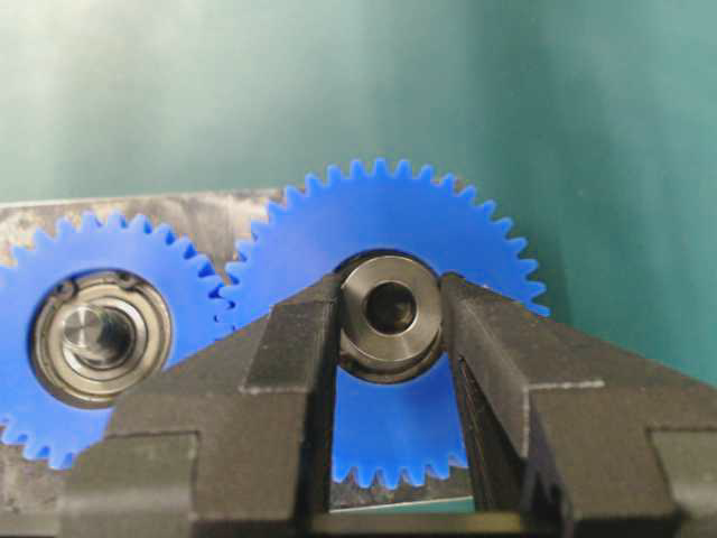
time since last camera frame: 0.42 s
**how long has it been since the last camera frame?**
it's been 0.42 s since the last camera frame.

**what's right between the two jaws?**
a silvery metal ring with a hole in it is between the jaws.

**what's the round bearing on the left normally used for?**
letting a shaft spin smoothly

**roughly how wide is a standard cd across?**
about 12 cm

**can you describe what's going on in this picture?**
two blue toothed gears sit side by side on a grey metal plate, with a green surface behind them. dark gripper jaws reach in from the bottom and have a silvery metal ring between them, over the middle of the right gear.

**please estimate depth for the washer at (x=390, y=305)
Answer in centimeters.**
18.3

